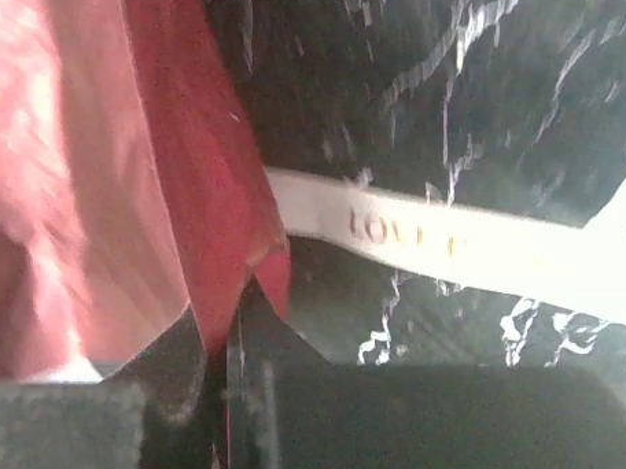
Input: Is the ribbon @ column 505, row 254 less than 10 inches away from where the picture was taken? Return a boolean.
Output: True
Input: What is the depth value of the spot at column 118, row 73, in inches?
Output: 7.9
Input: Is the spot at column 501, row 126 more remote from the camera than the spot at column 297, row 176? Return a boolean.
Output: False
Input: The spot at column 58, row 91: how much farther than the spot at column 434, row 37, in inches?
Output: 1.2
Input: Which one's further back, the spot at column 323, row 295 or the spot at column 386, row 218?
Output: spot at column 323, row 295
